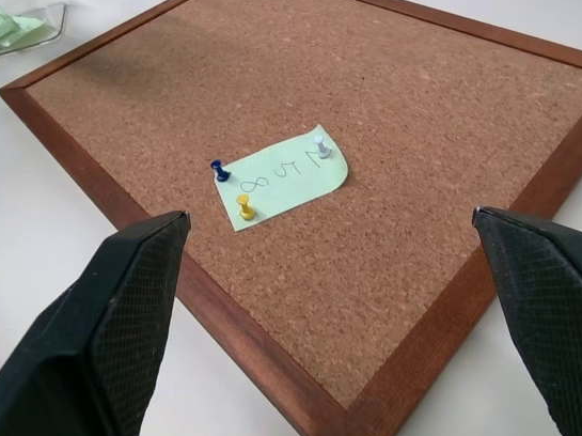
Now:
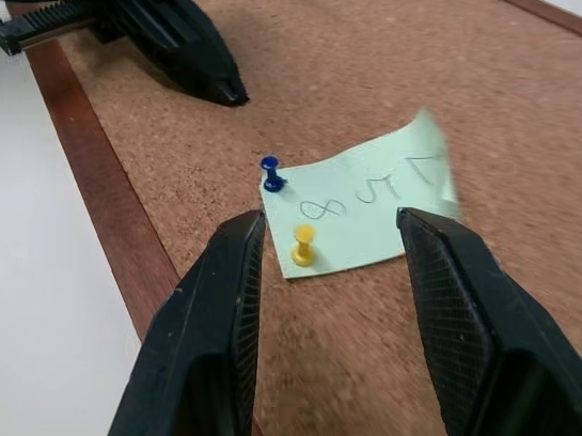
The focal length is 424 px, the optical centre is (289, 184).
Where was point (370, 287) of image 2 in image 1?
[289, 220]
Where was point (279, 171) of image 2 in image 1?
[224, 167]
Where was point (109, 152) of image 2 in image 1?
[113, 183]
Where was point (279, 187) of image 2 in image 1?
[226, 177]
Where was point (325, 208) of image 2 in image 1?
[255, 183]
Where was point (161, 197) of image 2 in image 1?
[155, 202]
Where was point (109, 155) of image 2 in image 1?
[114, 185]
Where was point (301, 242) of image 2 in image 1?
[243, 204]
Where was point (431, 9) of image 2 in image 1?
[315, 23]
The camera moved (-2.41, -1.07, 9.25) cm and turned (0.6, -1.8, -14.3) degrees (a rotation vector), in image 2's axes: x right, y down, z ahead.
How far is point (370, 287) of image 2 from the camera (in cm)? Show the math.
Same point in image 1: (289, 220)
Lens distortion: small
Corrected for the turn = (289, 220) rotated by (-0.6, 1.8, 14.3) degrees = (293, 225)
Shift in x = 293 - 370 = -77 px
Pixels from centre = 293 - 289 = 4 px
Depth = (focal length × move right - pixels from centre × move ahead) / shift = (424 × (-2.41) - 4 × 9.25) / (-77) = (-1021.84 - 37) / (-77) = -1058.84 / (-77) = 13.8 cm
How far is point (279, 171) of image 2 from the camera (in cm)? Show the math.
Same point in image 1: (224, 167)
Lens distortion: small
Corrected for the turn = (224, 167) rotated by (-0.6, 1.8, 14.3) degrees = (243, 158)
Shift in x = 243 - 279 = -36 px
Pixels from centre = 243 - 289 = -46 px
Depth = (focal length × move right - pixels from centre × move ahead) / shift = (424 × (-2.41) - (-46) × 9.25) / (-36) = (-1021.84 - (-425.5)) / (-36) = -596.34 / (-36) = 16.6 cm
